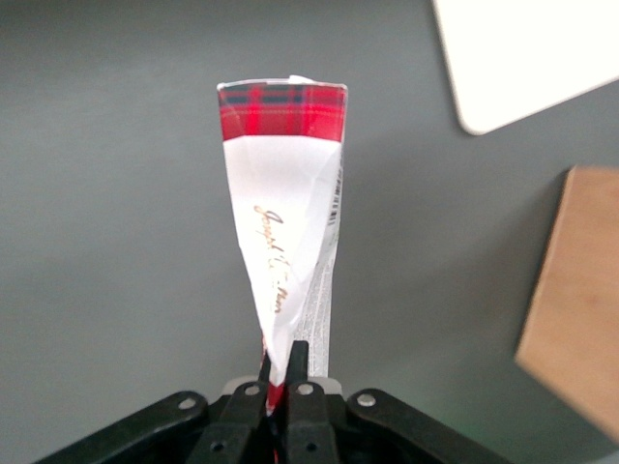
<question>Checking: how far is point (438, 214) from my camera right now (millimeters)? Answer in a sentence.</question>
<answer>The range from the camera to point (438, 214) is 582 millimetres.</answer>
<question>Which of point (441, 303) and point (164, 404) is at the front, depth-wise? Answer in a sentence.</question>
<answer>From the camera's viewpoint, the closer of point (441, 303) and point (164, 404) is point (164, 404).</answer>
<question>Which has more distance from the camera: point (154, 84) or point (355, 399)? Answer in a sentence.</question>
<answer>Between point (154, 84) and point (355, 399), the one that lies farther from the camera is point (154, 84).</answer>
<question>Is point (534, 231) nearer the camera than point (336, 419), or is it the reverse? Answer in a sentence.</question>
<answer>The nearer to the camera, of point (534, 231) and point (336, 419), is point (336, 419).</answer>
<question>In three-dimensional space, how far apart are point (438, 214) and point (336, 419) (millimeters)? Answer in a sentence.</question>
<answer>The vector from point (438, 214) to point (336, 419) has a length of 518 millimetres.</answer>
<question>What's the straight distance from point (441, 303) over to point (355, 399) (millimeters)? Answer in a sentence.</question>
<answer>Point (441, 303) and point (355, 399) sit about 563 millimetres from each other.</answer>
